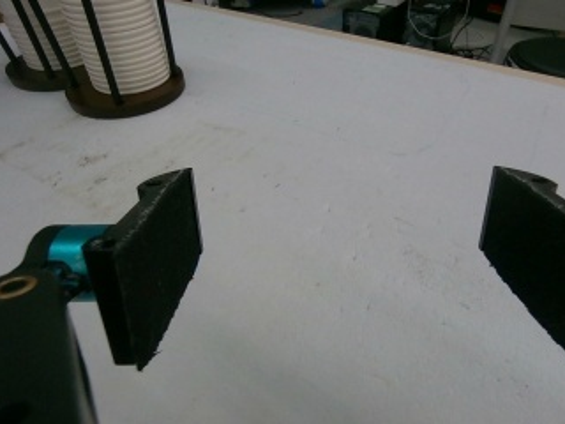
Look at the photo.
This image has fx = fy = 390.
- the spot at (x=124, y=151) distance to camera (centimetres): 31
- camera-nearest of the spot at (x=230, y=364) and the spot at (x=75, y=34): spot at (x=230, y=364)
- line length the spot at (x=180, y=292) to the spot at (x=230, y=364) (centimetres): 9
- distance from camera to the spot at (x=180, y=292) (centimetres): 10
